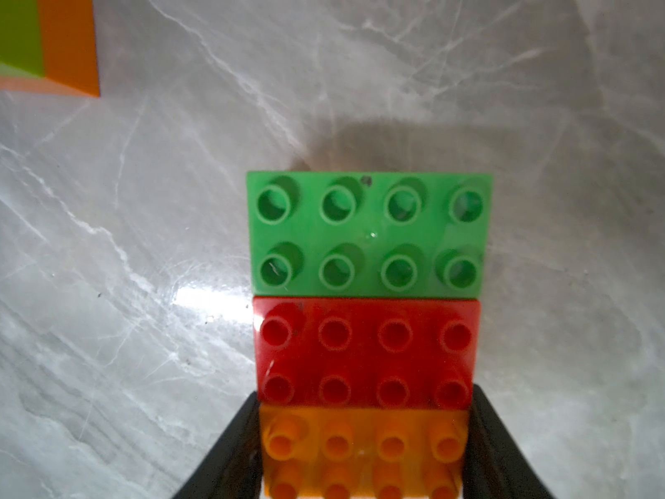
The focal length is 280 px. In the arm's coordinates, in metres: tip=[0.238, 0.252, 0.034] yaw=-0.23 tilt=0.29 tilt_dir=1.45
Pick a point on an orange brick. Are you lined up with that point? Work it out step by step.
Orange brick: pixel (363, 448)
Spot straight below the gripper: (344, 408)
Gap right in the picture ≈ 0.006 m
Gap up in the picture ≈ -0.001 m
Picture right, in the arm's axes = (cos(yaw), sin(yaw)) = (cos(-0.23), sin(-0.23)) = (0.974, -0.228)
Picture up, in the arm's axes = (-sin(yaw), cos(yaw)) = (0.228, 0.974)
Move = gap right * picture right + gap up * picture up = 0.006 * (0.974, -0.228) + (-0.001) * (0.228, 0.974) = (0.006, -0.002) m
New position = tip + move = (0.238, 0.252) + (0.006, -0.002) = (0.244, 0.250) m
Length of the move = sqrt(0.006^2 + (-0.002)^2) = 0.006 m
Lined up (within 0.02 m)? 0.006 < 0.02, so yes
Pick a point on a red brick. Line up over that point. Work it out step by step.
Red brick: pixel (366, 354)
Spot straight below the gripper: (344, 408)
Gap right in the picture ≈ 0.006 m
Gap up in the picture ≈ 0.027 m
Picture right, in the arm's axes = (cos(yaw), sin(yaw)) = (cos(-0.23), sin(-0.23)) = (0.974, -0.228)
Picture up, in the arm's axes = (-sin(yaw), cos(yaw)) = (0.228, 0.974)
Move = gap right * picture right + gap up * picture up = 0.006 * (0.974, -0.228) + 0.027 * (0.228, 0.974) = (0.012, 0.025) m
New position = tip + move = (0.238, 0.252) + (0.012, 0.025) = (0.250, 0.277) m
Length of the move = sqrt(0.012^2 + 0.025^2) = 0.028 m
Lined up before the move (within 0.02 m)? 0.028 >= 0.02, so no
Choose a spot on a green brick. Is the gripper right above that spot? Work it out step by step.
Green brick: pixel (371, 236)
Spot straight below the gripper: (344, 408)
Gap right in the picture ≈ 0.007 m
Gap up in the picture ≈ 0.057 m
Picture right, in the arm's axes = (cos(yaw), sin(yaw)) = (cos(-0.23), sin(-0.23)) = (0.974, -0.228)
Picture up, in the arm's axes = (-sin(yaw), cos(yaw)) = (0.228, 0.974)
Move = gap right * picture right + gap up * picture up = 0.007 * (0.974, -0.228) + 0.057 * (0.228, 0.974) = (0.020, 0.054) m
New position = tip + move = (0.238, 0.252) + (0.020, 0.054) = (0.258, 0.306) m
Length of the move = sqrt(0.020^2 + 0.054^2) = 0.058 m
Lined up (within 0.02 m)? 0.058 >= 0.02, so no
